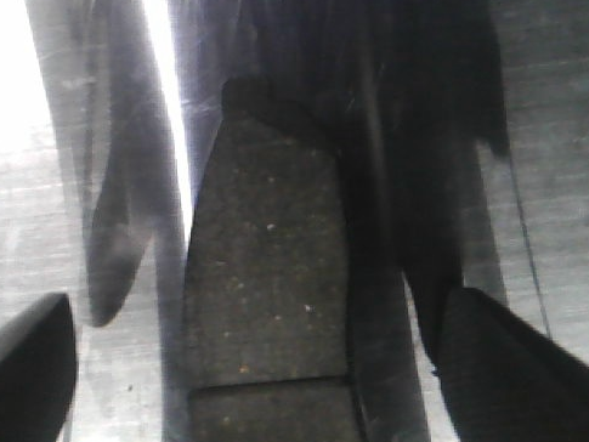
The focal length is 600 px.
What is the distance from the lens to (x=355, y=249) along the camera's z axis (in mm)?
138

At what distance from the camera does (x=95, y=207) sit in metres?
0.135

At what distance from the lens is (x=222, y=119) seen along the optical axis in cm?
12.2

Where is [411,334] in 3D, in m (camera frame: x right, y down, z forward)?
(0.027, 0.026, 0.141)

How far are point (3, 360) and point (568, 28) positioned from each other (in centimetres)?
12.1

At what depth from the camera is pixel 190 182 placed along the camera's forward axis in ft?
0.431

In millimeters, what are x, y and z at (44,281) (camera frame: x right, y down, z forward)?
(-60, 14, 142)

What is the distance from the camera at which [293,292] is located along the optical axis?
11.3cm

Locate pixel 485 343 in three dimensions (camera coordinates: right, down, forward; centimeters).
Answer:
(3.3, 2.1, 10.7)

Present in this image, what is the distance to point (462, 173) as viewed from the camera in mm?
129

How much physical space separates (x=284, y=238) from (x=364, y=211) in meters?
0.028

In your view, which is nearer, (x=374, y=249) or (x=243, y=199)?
(x=243, y=199)

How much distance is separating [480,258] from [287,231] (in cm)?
4.9

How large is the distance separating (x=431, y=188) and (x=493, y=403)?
0.045 m

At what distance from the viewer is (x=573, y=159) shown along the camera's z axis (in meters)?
0.131

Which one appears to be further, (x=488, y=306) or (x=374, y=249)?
(x=374, y=249)

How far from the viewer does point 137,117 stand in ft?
0.426

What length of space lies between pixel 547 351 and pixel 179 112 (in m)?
0.083

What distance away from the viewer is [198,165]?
130mm
